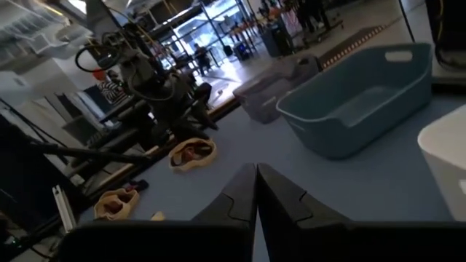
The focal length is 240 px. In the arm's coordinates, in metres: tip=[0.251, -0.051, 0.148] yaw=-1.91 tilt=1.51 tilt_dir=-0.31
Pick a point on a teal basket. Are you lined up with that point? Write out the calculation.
Teal basket: pixel (354, 101)
Where the gripper would land if lowered straight down: below the picture
Error right in the picture ≈ 0.147 m
Error up in the picture ≈ 0.325 m
Picture right, in the arm's axes = (cos(yaw), sin(yaw)) = (cos(-1.91), sin(-1.91)) = (-0.333, -0.943)
Picture up, in the arm's axes = (-sin(yaw), cos(yaw)) = (0.943, -0.333)
Move = error right × picture right + error up × picture up = 0.147 × (-0.333, -0.943) + 0.325 × (0.943, -0.333) = (0.258, -0.247) m
Goal = tip + move = (0.251, -0.051) + (0.258, -0.247) = (0.509, -0.298) m
Length of the move = √(0.258² + (-0.247)²) = 0.357 m
Lined up (within 0.02 m)? 0.357 ≥ 0.02, so no
